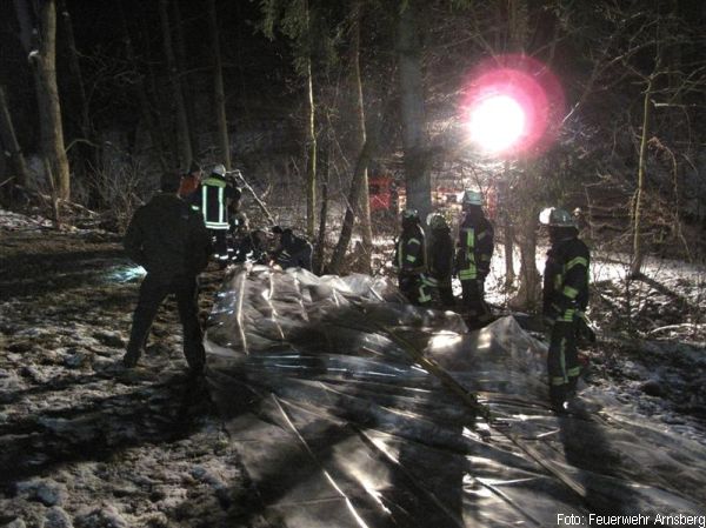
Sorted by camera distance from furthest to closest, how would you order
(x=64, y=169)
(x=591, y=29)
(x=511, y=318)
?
(x=64, y=169)
(x=591, y=29)
(x=511, y=318)

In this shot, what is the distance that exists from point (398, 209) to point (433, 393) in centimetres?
1064

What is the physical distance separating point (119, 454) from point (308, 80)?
11.8 meters

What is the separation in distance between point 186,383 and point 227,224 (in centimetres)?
446

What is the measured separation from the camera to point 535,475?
3.39 meters

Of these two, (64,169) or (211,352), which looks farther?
(64,169)

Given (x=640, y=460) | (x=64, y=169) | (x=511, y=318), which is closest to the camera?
(x=640, y=460)

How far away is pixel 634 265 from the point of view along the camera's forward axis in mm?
14203

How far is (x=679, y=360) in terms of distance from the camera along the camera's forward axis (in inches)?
290

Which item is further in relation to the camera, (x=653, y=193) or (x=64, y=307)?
(x=653, y=193)

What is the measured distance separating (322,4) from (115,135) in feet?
70.2

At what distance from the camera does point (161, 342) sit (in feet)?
18.9

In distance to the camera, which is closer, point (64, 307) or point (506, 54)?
point (64, 307)

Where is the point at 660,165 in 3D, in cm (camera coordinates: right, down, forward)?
(1180, -379, 2139)

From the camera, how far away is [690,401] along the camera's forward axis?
618 cm

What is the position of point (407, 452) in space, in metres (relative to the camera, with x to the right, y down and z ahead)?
(0.36, 1.22, 3.62)

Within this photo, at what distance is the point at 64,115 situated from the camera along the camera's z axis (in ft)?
78.0

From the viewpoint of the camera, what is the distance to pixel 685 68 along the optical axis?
72.4ft

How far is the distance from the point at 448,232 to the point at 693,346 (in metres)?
3.81

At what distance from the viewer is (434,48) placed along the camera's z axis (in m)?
10.5

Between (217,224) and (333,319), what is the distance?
3.11m

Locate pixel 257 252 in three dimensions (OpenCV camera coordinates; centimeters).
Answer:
(-175, -21, 1015)

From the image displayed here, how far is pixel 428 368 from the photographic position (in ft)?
16.6
